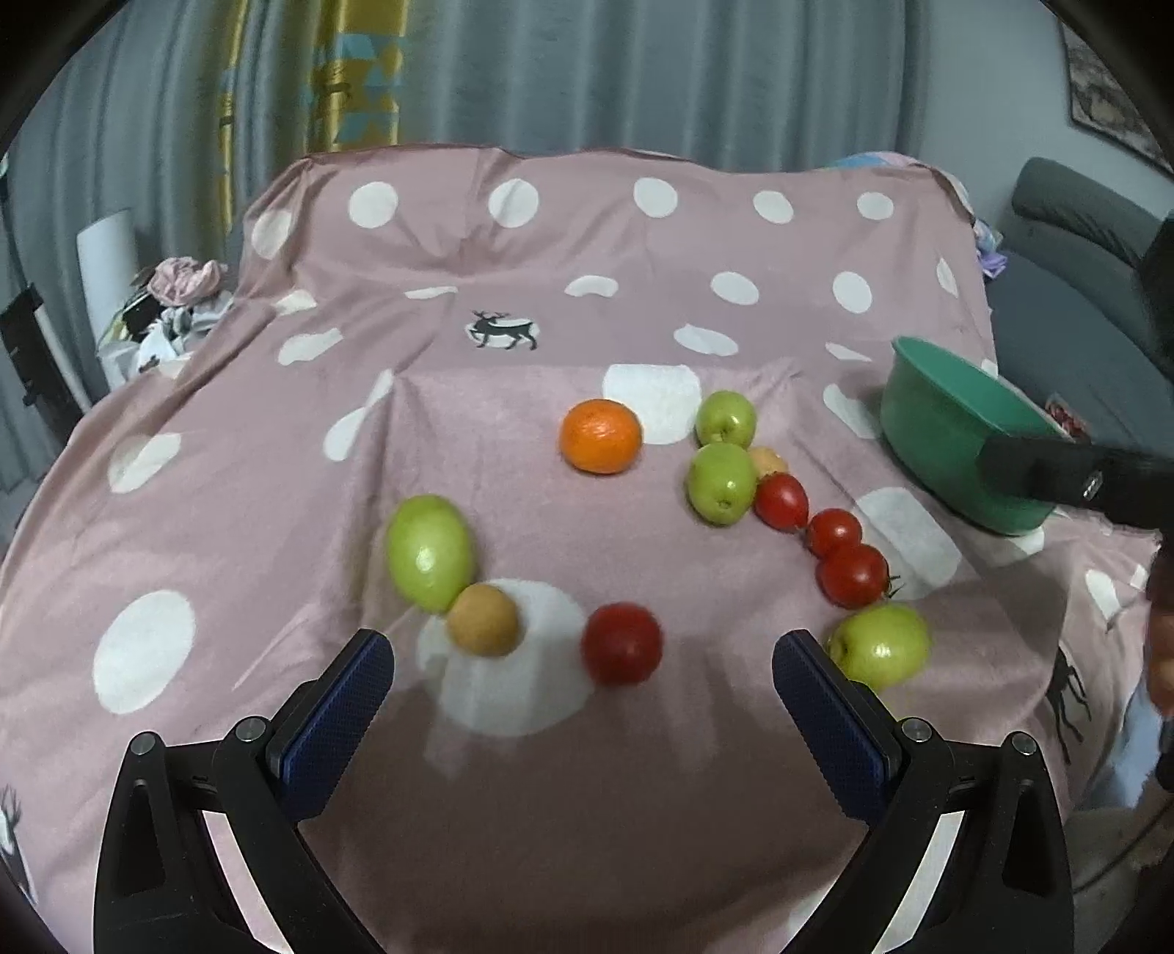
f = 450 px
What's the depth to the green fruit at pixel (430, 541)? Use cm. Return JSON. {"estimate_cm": 16}
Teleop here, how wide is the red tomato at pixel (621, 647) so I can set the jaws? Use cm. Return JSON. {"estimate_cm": 3}
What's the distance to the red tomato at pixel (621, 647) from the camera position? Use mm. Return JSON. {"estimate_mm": 141}
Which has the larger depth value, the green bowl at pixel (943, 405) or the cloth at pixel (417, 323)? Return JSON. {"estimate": "cloth"}
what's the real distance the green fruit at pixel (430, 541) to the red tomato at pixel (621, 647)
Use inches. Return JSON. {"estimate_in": 3}
